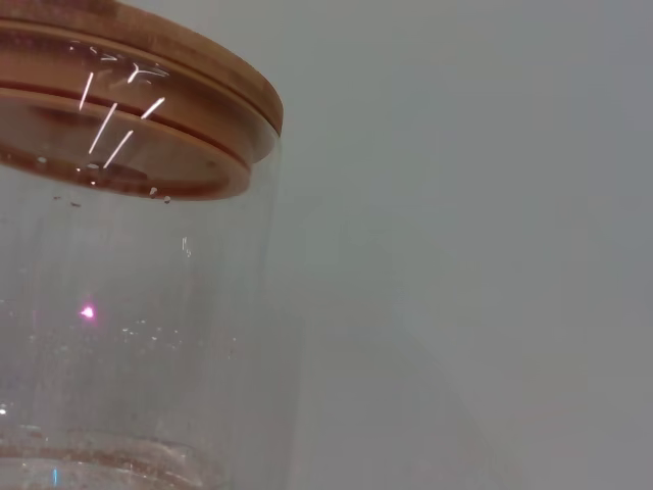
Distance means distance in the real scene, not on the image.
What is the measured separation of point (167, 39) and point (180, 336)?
20.7 cm

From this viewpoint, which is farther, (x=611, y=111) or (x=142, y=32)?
(x=611, y=111)

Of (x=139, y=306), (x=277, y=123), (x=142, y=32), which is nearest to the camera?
(x=142, y=32)

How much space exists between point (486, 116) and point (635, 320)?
159 mm

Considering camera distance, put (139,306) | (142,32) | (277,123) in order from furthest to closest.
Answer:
1. (139,306)
2. (277,123)
3. (142,32)

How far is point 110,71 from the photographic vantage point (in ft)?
0.667

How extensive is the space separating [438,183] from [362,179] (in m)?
0.049

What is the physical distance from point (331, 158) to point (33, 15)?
227mm

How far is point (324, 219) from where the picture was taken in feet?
1.292

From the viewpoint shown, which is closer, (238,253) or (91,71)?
(91,71)

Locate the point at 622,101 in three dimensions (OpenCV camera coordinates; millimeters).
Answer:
(188, -95, 406)

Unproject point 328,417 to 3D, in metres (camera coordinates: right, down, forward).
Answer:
(-0.003, 0.105, 0.381)

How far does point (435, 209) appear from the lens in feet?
1.300

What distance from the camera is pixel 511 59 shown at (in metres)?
0.408

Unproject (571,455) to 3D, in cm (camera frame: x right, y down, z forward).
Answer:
(14.5, 12.8, 38.1)

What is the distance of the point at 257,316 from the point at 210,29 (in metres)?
0.187

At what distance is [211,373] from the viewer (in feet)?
1.247

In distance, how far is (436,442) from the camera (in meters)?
0.380

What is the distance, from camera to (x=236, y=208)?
388mm

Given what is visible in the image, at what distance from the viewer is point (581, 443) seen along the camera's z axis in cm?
38.2

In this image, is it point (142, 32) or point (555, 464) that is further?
point (555, 464)

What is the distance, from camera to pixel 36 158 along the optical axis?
26.9 centimetres

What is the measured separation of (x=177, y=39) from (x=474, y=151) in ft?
0.790
